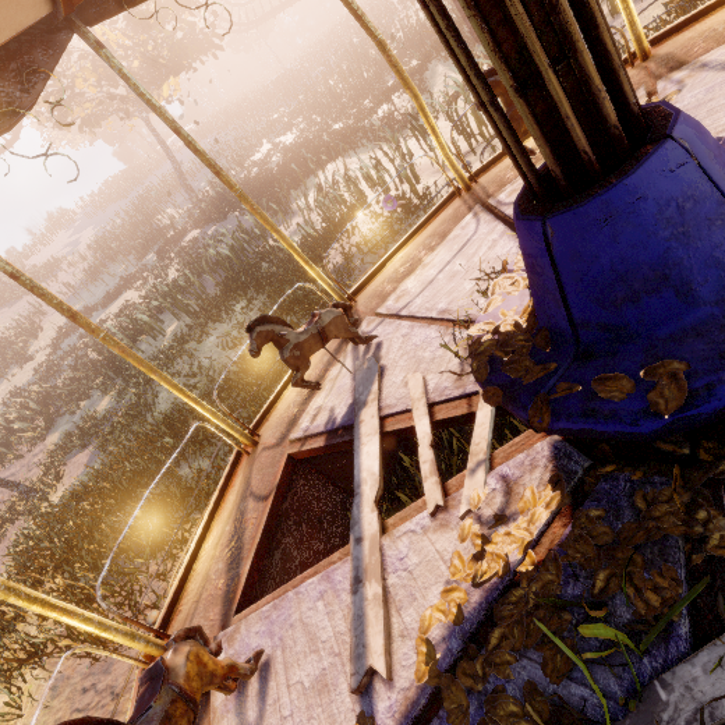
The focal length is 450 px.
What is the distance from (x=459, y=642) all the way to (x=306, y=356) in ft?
8.73

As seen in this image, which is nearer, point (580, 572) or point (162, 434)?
point (580, 572)

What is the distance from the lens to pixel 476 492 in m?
2.25

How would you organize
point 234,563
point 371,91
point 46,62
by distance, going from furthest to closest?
point 371,91
point 46,62
point 234,563

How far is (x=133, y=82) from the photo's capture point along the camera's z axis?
416 cm

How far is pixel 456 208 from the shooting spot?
16.7 feet

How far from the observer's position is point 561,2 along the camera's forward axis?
1.25 meters

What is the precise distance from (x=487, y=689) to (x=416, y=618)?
0.49 meters

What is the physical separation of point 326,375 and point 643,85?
12.9ft

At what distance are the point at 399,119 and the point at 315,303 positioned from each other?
12989mm

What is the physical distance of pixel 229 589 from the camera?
3.30 metres

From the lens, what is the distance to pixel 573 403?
5.07 ft

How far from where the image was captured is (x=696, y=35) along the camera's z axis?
385 centimetres

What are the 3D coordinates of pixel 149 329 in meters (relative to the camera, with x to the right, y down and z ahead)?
(-7.55, -1.11, 16.45)

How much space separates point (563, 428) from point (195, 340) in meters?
12.5

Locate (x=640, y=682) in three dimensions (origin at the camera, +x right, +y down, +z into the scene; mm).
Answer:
(885, 1018, 1308)

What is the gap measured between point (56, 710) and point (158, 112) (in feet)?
21.2

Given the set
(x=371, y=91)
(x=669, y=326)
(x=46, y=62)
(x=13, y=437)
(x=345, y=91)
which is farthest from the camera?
(x=345, y=91)

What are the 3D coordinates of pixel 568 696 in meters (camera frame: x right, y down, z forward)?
(0.71, 1.14, 1.42)

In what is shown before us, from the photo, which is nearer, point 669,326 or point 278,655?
point 669,326

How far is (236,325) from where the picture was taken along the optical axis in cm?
1292

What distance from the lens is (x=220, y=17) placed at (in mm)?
42232

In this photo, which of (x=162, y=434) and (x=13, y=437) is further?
(x=13, y=437)
